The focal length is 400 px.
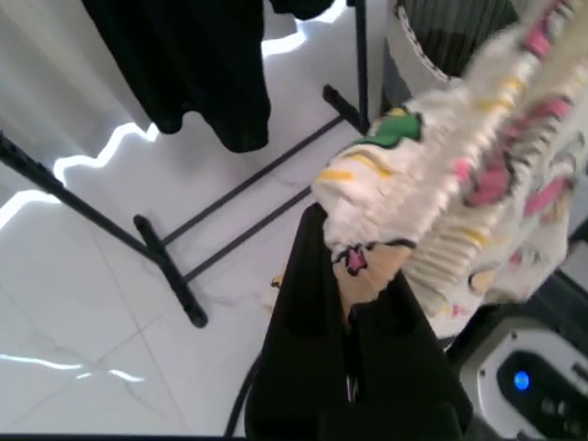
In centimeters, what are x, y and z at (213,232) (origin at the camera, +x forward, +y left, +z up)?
(113.0, 22.8, -3.4)

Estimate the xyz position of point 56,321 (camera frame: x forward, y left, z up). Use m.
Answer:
(1.076, 0.645, -0.276)

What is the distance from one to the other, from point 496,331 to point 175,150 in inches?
42.46

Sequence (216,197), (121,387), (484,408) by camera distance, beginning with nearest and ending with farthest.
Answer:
1. (484,408)
2. (121,387)
3. (216,197)

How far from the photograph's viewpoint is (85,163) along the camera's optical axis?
1313 millimetres

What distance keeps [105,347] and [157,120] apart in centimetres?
60.1

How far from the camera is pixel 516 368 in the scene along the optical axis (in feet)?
1.51

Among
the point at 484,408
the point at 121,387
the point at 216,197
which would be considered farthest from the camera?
the point at 216,197

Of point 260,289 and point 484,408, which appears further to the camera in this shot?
point 260,289

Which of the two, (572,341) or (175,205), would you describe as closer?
(572,341)

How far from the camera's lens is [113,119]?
138.2 cm

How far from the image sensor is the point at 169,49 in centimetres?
69.9

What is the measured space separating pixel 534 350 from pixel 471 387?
0.294 ft

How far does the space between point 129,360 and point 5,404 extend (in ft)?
1.09

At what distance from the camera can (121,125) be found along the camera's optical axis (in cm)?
134.6

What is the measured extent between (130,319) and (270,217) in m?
0.46

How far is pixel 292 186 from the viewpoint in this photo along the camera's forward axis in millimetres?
1160

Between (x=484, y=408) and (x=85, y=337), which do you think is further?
(x=85, y=337)

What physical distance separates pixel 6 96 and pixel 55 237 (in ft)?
1.43

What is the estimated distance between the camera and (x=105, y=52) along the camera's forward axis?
1.22m

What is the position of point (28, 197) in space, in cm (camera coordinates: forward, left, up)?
(127.2, 85.1, 7.2)

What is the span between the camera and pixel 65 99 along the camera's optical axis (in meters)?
1.26

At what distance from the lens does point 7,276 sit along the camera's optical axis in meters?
1.16
